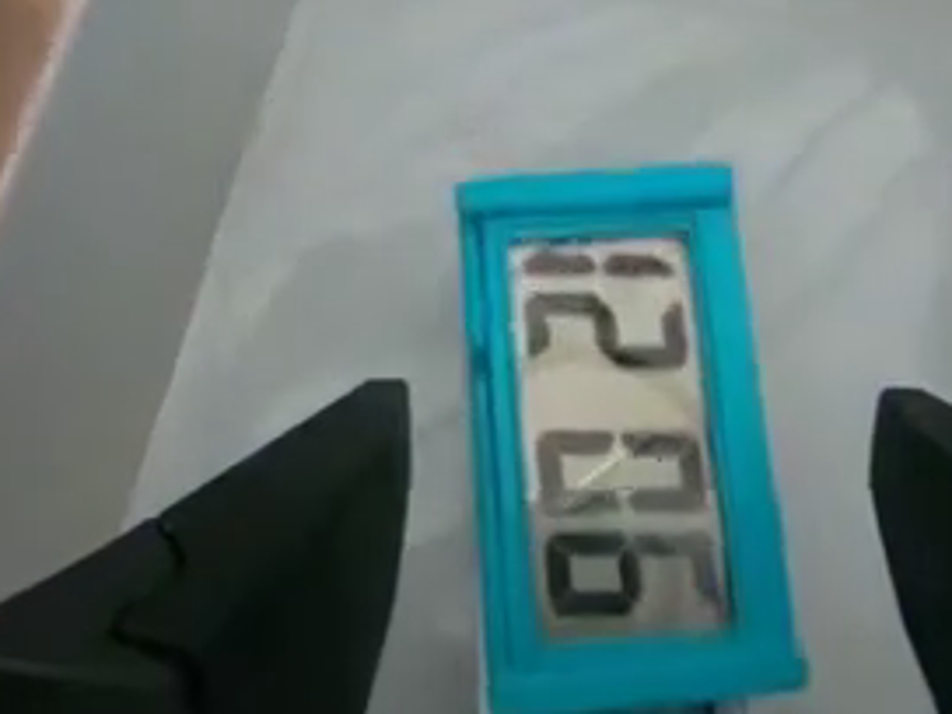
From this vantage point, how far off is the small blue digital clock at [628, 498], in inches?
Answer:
5.0 in
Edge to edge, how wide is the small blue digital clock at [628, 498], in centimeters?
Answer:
3.3 cm
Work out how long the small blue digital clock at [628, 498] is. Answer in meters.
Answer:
0.060 m
